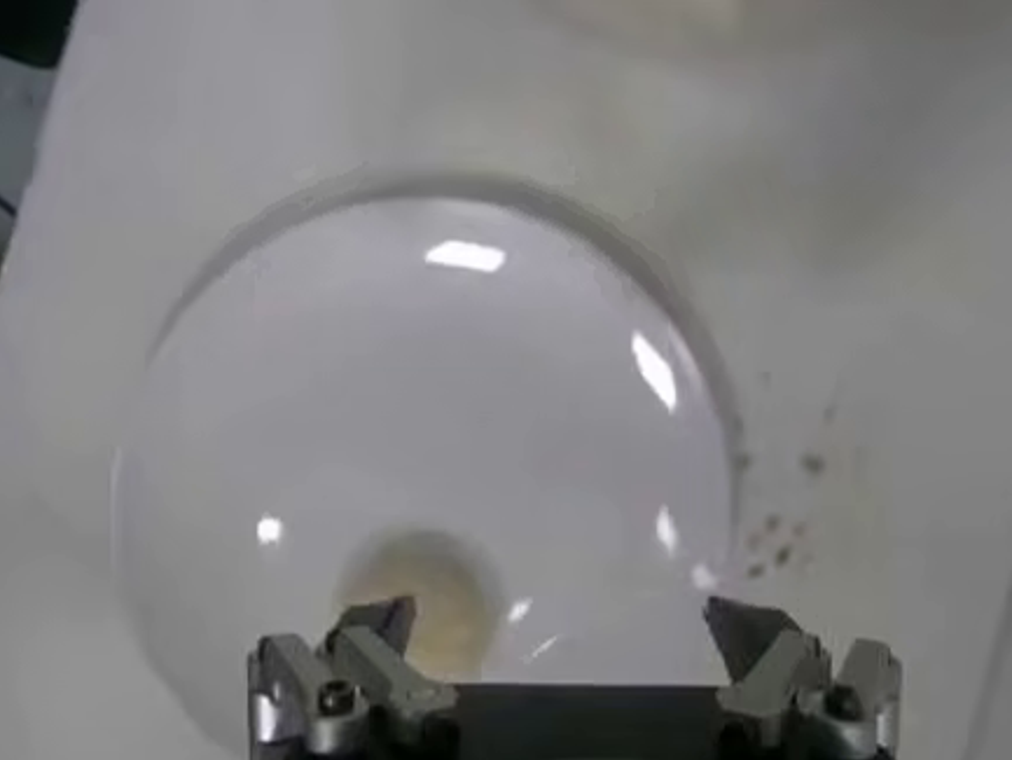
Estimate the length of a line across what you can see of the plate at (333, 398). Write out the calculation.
Real size ≈ 33.4 cm
Opposite edges: (113, 492), (734, 407)
Size in the image = sqrt((734 - 113)^2 + (492 - 407)^2) = 627 px
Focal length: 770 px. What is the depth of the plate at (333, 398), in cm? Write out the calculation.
Depth = focal length * real size / size in the image = 770 * 33.4 / 627 = 41.0 cm
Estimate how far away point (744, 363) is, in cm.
43.3
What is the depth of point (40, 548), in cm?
38.6
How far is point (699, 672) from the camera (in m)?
0.43
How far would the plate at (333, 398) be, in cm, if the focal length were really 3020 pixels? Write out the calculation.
Depth = focal length * real size / size in the image = 3020 * 33.4 / 627 = 160.9 cm
